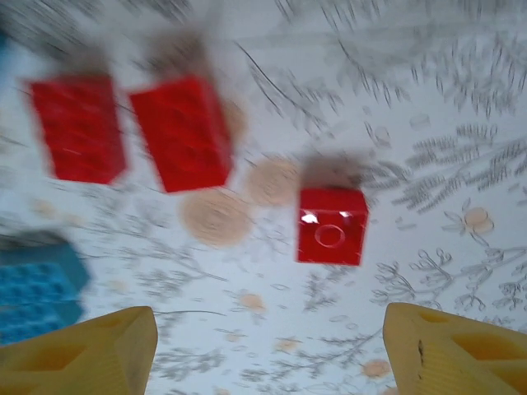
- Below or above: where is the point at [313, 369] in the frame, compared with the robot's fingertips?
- The point at [313, 369] appears below the robot's fingertips in the frame.
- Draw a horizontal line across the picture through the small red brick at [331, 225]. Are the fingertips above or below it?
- The fingertips appear below the small red brick at [331, 225] in the picture.
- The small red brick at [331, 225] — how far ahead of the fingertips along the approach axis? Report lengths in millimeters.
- That'd be 58 millimeters.
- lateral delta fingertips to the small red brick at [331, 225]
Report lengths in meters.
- Approximately 0.029 meters to the right.
